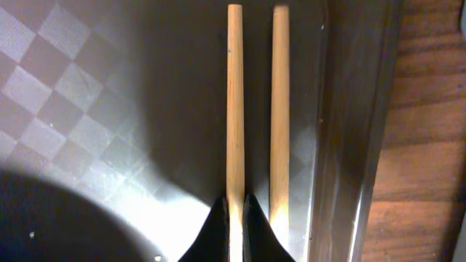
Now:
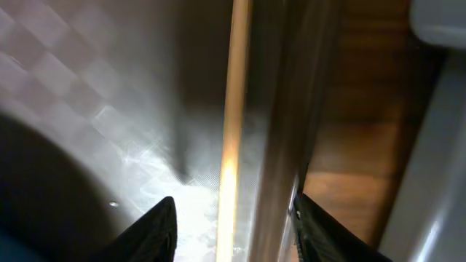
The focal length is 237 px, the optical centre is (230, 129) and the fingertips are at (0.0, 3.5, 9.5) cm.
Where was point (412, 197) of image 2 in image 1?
out of view
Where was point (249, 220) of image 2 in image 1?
[302, 255]
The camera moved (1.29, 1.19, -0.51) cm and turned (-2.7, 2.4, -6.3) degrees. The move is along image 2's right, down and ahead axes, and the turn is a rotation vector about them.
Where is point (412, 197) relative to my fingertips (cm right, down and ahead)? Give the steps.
Match in image 1: out of view, so can't triangulate
Estimated depth ≈ 11.0 cm
Right of the camera = (x - centre x) * depth / focal length = (412 - 230) * 11.0 / 237 = 8.4 cm
Down from the camera = (y - centre y) * depth / focal length = (197 - 129) * 11.0 / 237 = 3.2 cm
Offset = (right, down, depth) - fingertips = (8.4, 3.2, 11.0) - (0.0, 3.5, 9.5) = (8.4, -0.3, 1.5) cm
Would closing now pinch that exact spot? no
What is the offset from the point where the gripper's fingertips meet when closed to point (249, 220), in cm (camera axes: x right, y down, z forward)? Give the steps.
Match in image 1: (302, 255)
Lens distortion: small
With the camera's turn undone = (302, 255) rotated by (2.7, -2.4, 6.3) degrees = (277, 246)
Disparity in x = 277 - 249 = 28 px
Pixels from centre = 277 - 230 = 47 px
Depth = (focal length * move right - pixels from centre * move ahead) / disparity = (237 * 1.29 - 47 * (-0.51)) / 28 = (305.73 - (-23.97)) / 28 = 329.7 / 28 = 11.8 cm
Right of the camera = (x - centre x) * depth / focal length = (249 - 230) * 11.8 / 237 = 0.9 cm
Down from the camera = (y - centre y) * depth / focal length = (220 - 129) * 11.8 / 237 = 4.5 cm
Offset = (right, down, depth) - fingertips = (0.9, 4.5, 11.8) - (0.0, 3.5, 9.5) = (0.9, 1.0, 2.3) cm
Would closing now pinch that exact spot? no
